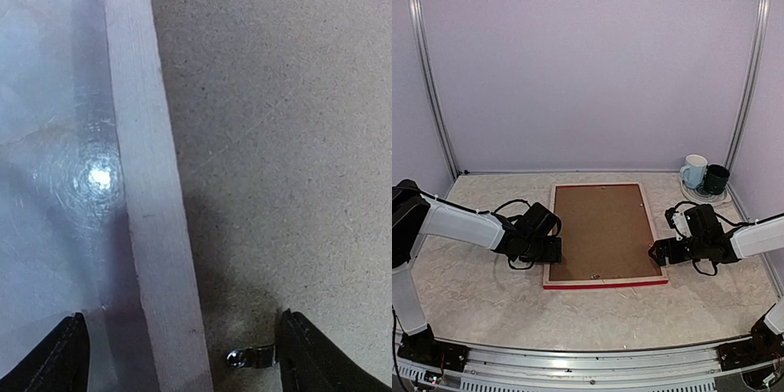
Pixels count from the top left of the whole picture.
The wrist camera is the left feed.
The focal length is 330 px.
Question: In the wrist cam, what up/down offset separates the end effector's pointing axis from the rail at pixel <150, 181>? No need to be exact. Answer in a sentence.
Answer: Move 0.05 meters up.

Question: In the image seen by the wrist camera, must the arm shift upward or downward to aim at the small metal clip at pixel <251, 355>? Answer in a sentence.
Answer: The answer is down.

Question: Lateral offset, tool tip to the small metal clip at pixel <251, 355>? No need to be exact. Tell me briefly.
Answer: Maybe 0.02 meters to the right.

